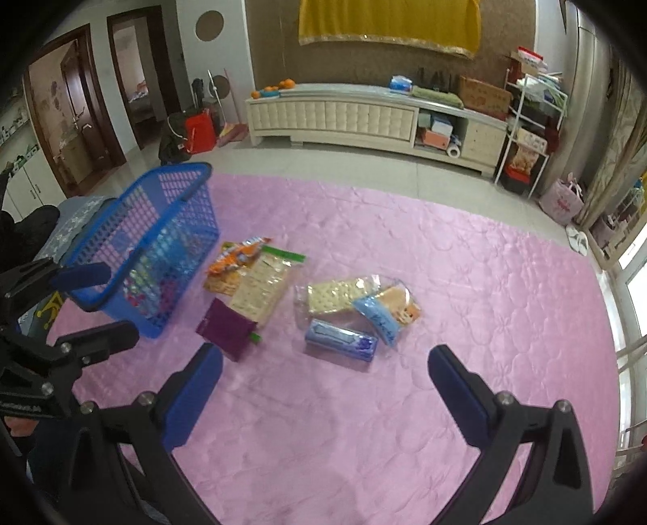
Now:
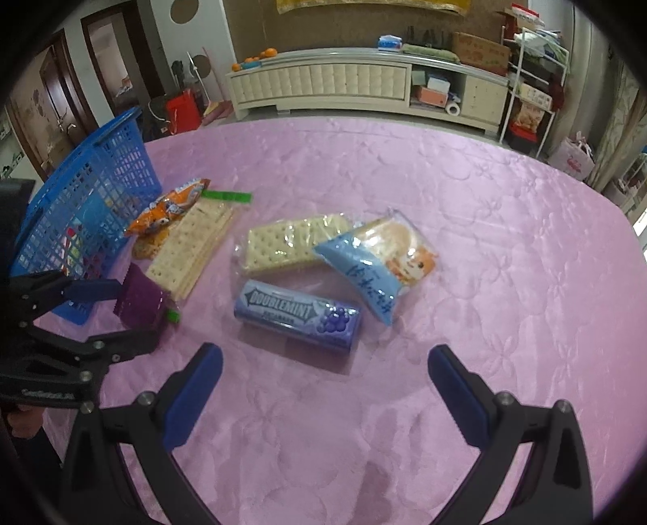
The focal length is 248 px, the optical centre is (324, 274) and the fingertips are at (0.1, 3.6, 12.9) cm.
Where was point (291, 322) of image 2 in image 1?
[341, 344]
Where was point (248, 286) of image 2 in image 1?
[313, 322]
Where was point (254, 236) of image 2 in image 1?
[313, 290]
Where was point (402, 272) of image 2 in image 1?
[401, 319]
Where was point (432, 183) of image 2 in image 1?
[425, 254]
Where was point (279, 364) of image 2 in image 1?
[330, 368]
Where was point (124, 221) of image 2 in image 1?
[194, 258]
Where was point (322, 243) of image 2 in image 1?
[356, 299]
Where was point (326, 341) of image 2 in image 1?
[359, 354]
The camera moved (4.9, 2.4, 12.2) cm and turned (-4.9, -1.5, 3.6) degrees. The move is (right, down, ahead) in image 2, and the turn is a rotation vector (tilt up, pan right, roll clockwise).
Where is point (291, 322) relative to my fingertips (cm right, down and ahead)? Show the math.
Same point in image 1: (341, 344)
Lens distortion: small
With the camera's turn undone = (341, 344) rotated by (4.9, 1.5, -3.6) degrees = (351, 320)
Parallax in x = 351 − 291 = 60 px
Pixels from centre = 351 − 324 = 27 px
Depth = (focal length × move right − pixels from centre × move ahead) ÷ parallax = (248 × 4.9 − 27 × 12.2) ÷ 60 = (1215.2 − 329.4) ÷ 60 = 885.8 ÷ 60 = 14.8 cm
Right of the camera = (x − centre x) × depth ÷ focal length = (291 − 324) × 14.8 ÷ 248 = -2.0 cm
Down from the camera = (y − centre y) × depth ÷ focal length = (322 − 274) × 14.8 ÷ 248 = 2.9 cm
From the fingertips = (right, down, depth) − fingertips = (-2.0, 2.9, 14.8) − (0.1, 3.6, 12.9) = (-2.1, -0.7, 1.9) cm
Between the fingers? no
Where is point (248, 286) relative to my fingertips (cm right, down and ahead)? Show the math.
Same point in image 1: (313, 322)
Lens distortion: small
With the camera's turn undone = (313, 322) rotated by (4.9, 1.5, -3.6) degrees = (322, 301)
Parallax in x = 322 − 248 = 74 px
Pixels from centre = 322 − 324 = -2 px
Depth = (focal length × move right − pixels from centre × move ahead) ÷ parallax = (248 × 4.9 − (-2) × 12.2) ÷ 74 = (1215.2 − (-24.4)) ÷ 74 = 1239.6 ÷ 74 = 16.8 cm
Right of the camera ≈ -5.4 cm
Down from the camera ≈ 0.9 cm
From the fingertips = (right, down, depth) − fingertips = (-5.4, 0.9, 16.8) − (0.1, 3.6, 12.9) = (-5.5, -2.7, 3.9) cm
Between the fingers? no
